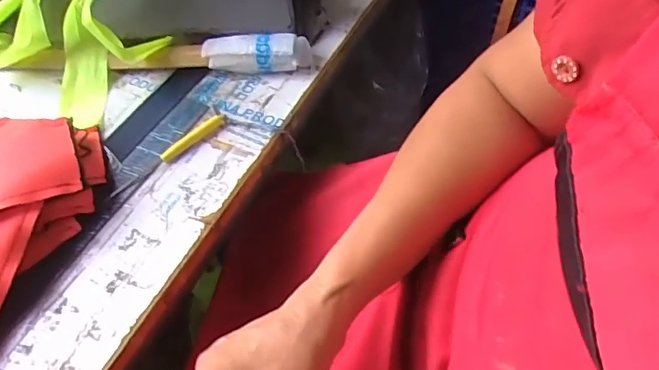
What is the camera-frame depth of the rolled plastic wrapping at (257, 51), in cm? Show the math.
Edge pixels: (201, 55), (311, 52)
Physical span parallel to the image plane ≈ 12.6 cm
Span in pixels = √((311 − 201)² + (55 − 52)²) = 110 px
Focal length ≈ 490 px
Distance = focal length × physical span / span in pixels = 490 × 12.6 / 110 = 56.1 cm
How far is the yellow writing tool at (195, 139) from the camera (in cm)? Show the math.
Edge pixels: (162, 160), (224, 116)
Physical span parallel to the image plane ≈ 7.9 cm
Span in pixels = √((224 − 162)² + (160 − 116)²) = 76 px
Distance = focal length × physical span / span in pixels = 490 × 7.9 / 76 = 50.9 cm
